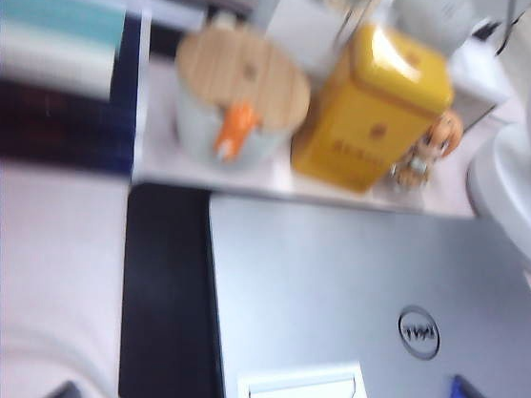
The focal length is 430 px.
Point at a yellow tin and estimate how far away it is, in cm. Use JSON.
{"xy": [376, 105], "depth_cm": 34.7}
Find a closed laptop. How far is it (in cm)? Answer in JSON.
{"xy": [380, 312], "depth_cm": 34.9}
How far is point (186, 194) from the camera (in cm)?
34.6
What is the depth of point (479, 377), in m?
0.363
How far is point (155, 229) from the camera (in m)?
0.319
